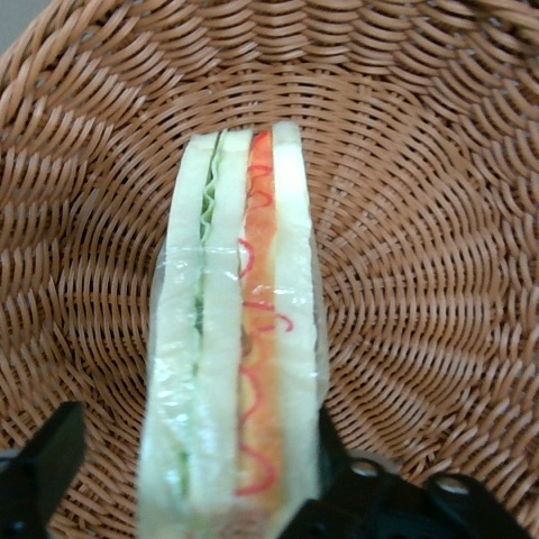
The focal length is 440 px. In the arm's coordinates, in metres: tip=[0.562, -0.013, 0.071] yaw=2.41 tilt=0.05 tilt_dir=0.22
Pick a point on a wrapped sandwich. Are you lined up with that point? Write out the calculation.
Wrapped sandwich: pixel (237, 303)
Where the gripper would land: (196, 414)
Error right in the image: about 0.015 m
Error up in the image: about 0.049 m
Image right, in the arm's axes = (cos(yaw), sin(yaw)) = (cos(2.41), sin(2.41)) = (-0.744, 0.668)
Image up, in the arm's axes = (-sin(yaw), cos(yaw)) = (-0.668, -0.744)
Move = error right * image right + error up * image up = 0.015 * (-0.744, 0.668) + 0.049 * (-0.668, -0.744) = (-0.044, -0.026) m
New position = tip + move = (0.562, -0.013) + (-0.044, -0.026) = (0.518, -0.039) m
Length of the move = sqrt((-0.044)^2 + (-0.026)^2) = 0.051 m
Lined up (within 0.02 m)? 0.051 >= 0.02, so no
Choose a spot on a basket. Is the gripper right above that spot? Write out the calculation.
Basket: pixel (24, 225)
Where the gripper would land: (196, 414)
Error right in the image: about -0.078 m
Error up in the image: about 0.068 m
Image right, in the arm's axes = (cos(yaw), sin(yaw)) = (cos(2.41), sin(2.41)) = (-0.744, 0.668)
Image up, in the arm's axes = (-sin(yaw), cos(yaw)) = (-0.668, -0.744)
Move = error right * image right + error up * image up = -0.078 * (-0.744, 0.668) + 0.068 * (-0.668, -0.744) = (0.013, -0.103) m
New position = tip + move = (0.562, -0.013) + (0.013, -0.103) = (0.575, -0.116) m
Length of the move = sqrt(0.013^2 + (-0.103)^2) = 0.104 m
Lined up (within 0.02 m)? 0.104 >= 0.02, so no
